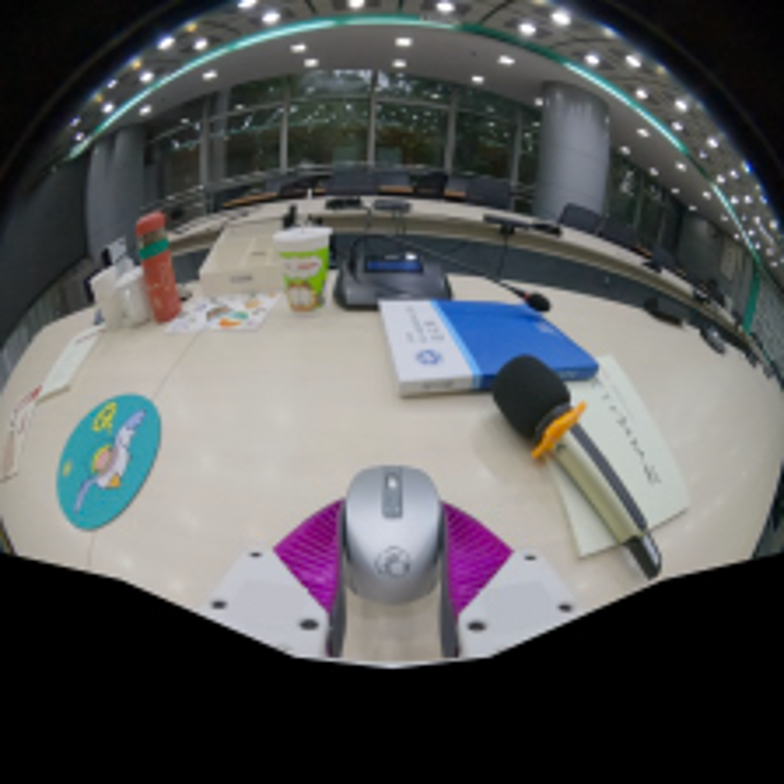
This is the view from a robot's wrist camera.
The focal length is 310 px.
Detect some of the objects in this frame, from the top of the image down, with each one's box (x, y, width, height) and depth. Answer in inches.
- red bottle: [136, 214, 46, 108], 17.5 in
- black microphone: [483, 214, 81, 24], 54.7 in
- beige box: [200, 220, 84, 78], 21.4 in
- paper cup: [273, 228, 59, 84], 16.0 in
- black microphone: [350, 234, 200, 78], 18.0 in
- black conference microphone: [514, 290, 36, 22], 18.1 in
- white paper sheet: [164, 294, 112, 38], 19.3 in
- blue and white book: [378, 301, 220, 95], 15.1 in
- black conference microphone: [494, 357, 168, 221], 10.2 in
- white paper sheet: [550, 357, 140, 199], 12.5 in

